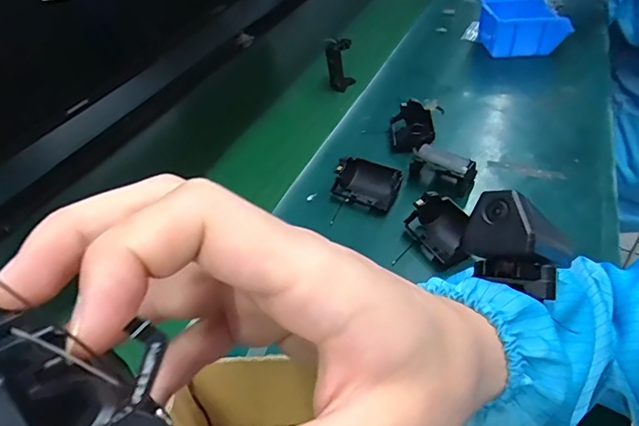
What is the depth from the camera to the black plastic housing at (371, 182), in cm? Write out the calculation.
Edge pixels: (334, 172), (398, 193)
Actual span parallel to the image plane ≈ 7.7 cm
Apparent span = sqrt((398 - 334)^2 + (193 - 172)^2) = 67 px
Focal length ≈ 470 px
Depth = focal length * actual span / apparent span = 470 * 7.7 / 67 = 54.0 cm
